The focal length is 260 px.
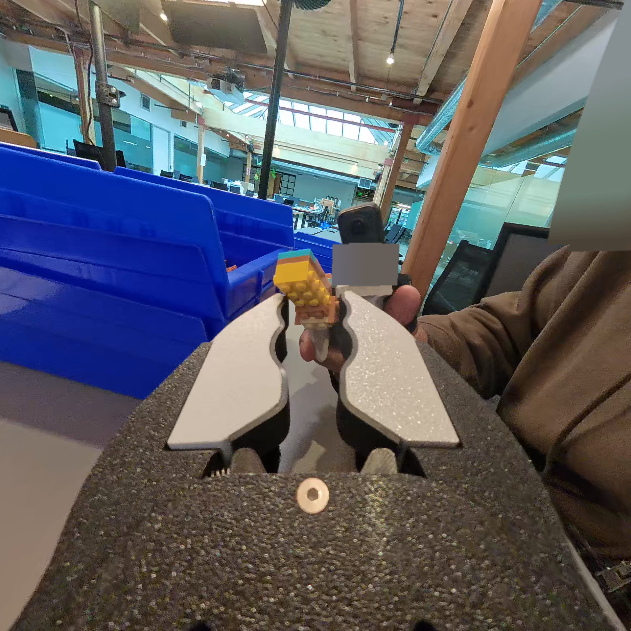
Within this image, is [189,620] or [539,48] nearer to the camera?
[189,620]

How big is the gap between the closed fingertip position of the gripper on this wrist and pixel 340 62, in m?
6.064

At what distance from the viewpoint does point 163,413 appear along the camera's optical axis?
6.9cm

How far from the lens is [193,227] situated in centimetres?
16.0

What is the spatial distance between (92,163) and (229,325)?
0.415m

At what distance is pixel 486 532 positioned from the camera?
0.045 metres

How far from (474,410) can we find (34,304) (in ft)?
0.950

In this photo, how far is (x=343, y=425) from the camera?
0.076 m

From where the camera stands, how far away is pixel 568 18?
2.691 meters

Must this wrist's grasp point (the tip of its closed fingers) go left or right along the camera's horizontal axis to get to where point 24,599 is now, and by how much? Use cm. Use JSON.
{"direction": "left", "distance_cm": 13.1}

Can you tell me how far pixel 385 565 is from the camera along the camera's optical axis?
4.1cm

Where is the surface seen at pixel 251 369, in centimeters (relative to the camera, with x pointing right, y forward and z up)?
(-2.0, 8.3, -1.7)

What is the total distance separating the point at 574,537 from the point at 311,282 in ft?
0.925

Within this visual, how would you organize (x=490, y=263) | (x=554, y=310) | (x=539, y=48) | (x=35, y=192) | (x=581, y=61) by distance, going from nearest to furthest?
(x=35, y=192) → (x=554, y=310) → (x=490, y=263) → (x=581, y=61) → (x=539, y=48)

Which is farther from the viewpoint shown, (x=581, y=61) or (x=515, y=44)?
(x=581, y=61)

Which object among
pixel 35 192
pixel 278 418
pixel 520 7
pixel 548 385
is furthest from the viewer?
pixel 520 7

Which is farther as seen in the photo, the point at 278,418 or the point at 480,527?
the point at 278,418

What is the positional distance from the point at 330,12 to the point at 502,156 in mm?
3233

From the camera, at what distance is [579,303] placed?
0.861 feet

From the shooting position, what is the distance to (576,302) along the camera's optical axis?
264 millimetres

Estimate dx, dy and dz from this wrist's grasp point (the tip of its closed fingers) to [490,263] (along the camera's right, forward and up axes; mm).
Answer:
(509, 623, 142)

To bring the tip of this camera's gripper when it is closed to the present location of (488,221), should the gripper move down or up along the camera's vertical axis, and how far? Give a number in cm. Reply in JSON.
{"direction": "up", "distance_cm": 134.2}

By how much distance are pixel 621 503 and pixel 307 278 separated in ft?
0.821

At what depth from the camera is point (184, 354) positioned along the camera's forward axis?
0.198m

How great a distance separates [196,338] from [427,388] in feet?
0.533

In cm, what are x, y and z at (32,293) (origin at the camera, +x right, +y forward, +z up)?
(-21.0, 19.6, 1.6)

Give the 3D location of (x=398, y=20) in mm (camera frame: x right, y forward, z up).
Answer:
(1023, 3278, 3656)
